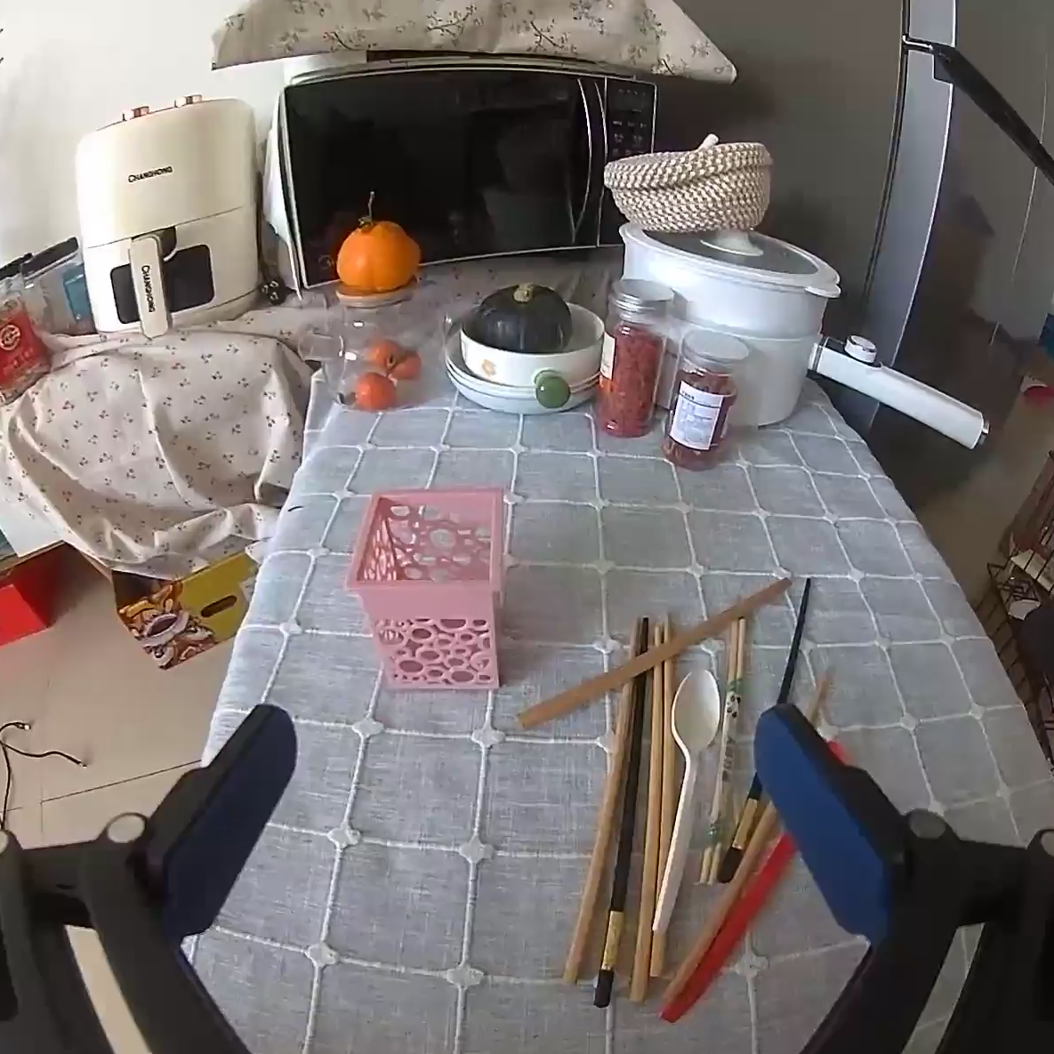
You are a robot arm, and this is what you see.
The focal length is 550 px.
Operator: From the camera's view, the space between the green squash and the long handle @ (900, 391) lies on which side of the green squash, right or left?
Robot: right
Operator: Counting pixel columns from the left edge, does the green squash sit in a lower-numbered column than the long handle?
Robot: yes
